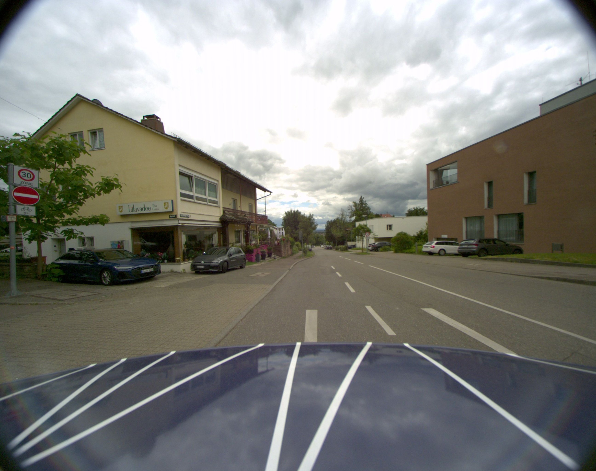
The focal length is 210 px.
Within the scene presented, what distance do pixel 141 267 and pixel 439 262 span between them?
1787 cm

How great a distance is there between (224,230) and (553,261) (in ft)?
62.5

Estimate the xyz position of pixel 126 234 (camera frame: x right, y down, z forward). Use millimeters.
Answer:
(-9758, -220, 11809)

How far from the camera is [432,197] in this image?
2669cm

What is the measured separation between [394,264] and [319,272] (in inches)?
252

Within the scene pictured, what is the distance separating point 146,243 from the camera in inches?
585

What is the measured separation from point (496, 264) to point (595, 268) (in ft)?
12.1

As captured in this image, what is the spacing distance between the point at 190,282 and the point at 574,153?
25.3 metres

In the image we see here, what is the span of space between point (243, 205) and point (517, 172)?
24798mm

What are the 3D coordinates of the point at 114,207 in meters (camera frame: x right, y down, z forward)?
(-10.47, -1.70, 11.86)

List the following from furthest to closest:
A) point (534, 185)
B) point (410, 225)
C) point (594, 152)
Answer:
1. point (410, 225)
2. point (534, 185)
3. point (594, 152)

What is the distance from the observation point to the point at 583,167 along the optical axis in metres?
14.0

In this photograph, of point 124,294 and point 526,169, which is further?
point 526,169

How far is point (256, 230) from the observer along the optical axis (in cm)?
2553

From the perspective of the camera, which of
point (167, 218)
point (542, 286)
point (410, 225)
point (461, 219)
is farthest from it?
point (410, 225)

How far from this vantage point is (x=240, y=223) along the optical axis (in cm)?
1753

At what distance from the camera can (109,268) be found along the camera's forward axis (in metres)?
8.10

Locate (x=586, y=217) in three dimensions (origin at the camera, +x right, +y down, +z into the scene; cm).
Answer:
(1908, -137, 1389)

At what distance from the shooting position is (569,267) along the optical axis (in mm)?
9535

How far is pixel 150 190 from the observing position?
11.3 metres

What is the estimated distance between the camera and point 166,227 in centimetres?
1125

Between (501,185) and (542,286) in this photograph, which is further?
(501,185)

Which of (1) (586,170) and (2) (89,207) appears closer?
(2) (89,207)
